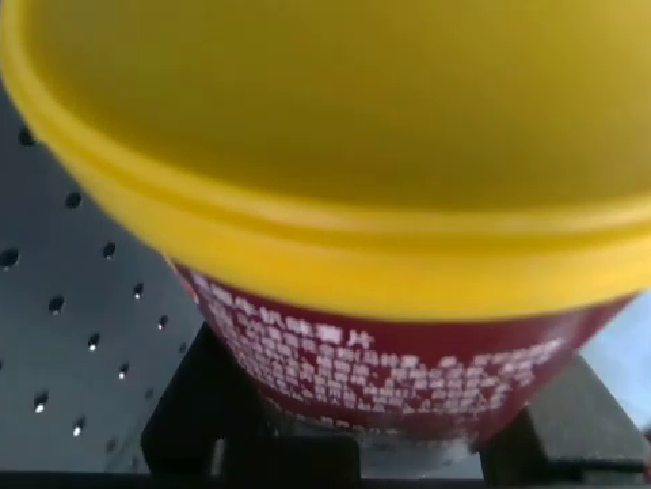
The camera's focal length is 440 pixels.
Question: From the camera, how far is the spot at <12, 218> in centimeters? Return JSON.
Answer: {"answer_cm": 12.2}

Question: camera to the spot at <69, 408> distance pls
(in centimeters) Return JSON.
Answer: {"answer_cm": 16.2}

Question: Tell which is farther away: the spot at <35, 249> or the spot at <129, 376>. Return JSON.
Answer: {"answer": "spot at <129, 376>"}

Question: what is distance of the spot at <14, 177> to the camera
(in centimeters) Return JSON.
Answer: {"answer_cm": 11.9}

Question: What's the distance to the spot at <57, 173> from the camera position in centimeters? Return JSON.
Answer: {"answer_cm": 12.9}

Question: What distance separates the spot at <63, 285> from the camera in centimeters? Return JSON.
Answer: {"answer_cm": 14.3}

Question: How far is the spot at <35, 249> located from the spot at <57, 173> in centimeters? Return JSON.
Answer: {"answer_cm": 2.4}

